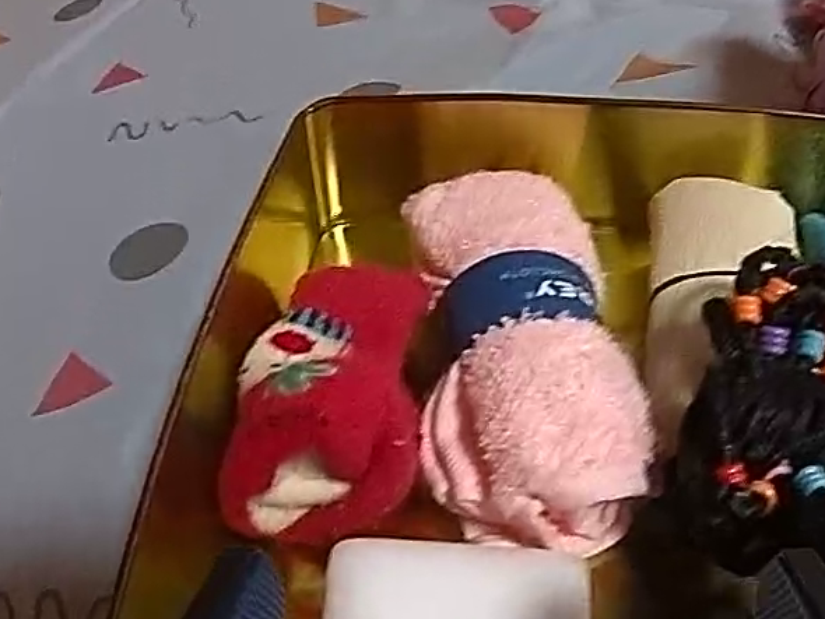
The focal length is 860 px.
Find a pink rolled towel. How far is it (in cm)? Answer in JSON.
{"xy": [533, 398], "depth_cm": 19.2}
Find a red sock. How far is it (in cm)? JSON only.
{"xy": [323, 426], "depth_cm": 18.1}
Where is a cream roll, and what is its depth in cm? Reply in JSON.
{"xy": [708, 266], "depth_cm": 24.2}
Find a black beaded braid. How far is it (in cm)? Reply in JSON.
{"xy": [771, 433], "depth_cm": 17.8}
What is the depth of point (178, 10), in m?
0.413
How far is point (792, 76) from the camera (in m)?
0.368
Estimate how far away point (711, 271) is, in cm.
24.0
